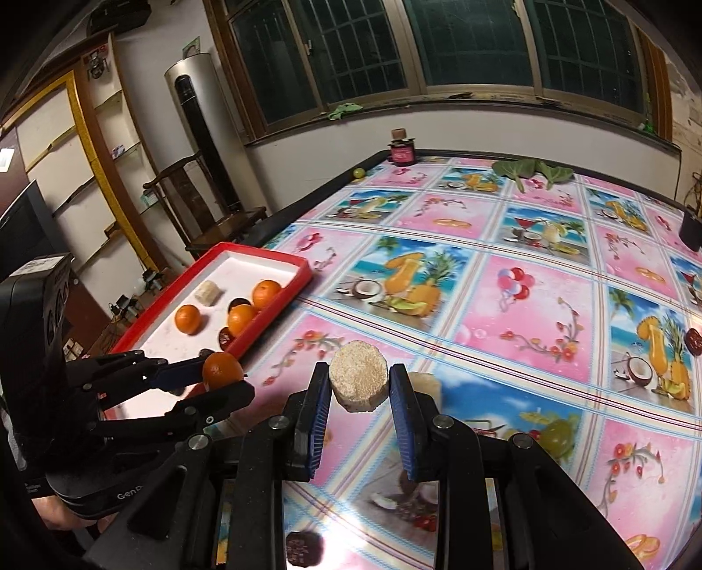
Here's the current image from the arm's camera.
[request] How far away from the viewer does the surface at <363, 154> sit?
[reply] The camera is separated from the surface at <363, 154> by 142.6 cm.
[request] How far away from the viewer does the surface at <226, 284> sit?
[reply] The camera is separated from the surface at <226, 284> by 35.3 cm.
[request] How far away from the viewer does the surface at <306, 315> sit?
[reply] The camera is separated from the surface at <306, 315> by 28.1 cm.
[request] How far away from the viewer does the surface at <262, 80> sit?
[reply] The camera is separated from the surface at <262, 80> by 141.9 cm.
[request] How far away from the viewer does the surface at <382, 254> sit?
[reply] The camera is separated from the surface at <382, 254> by 32.8 cm.
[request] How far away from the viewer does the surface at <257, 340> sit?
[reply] The camera is separated from the surface at <257, 340> by 27.2 cm.
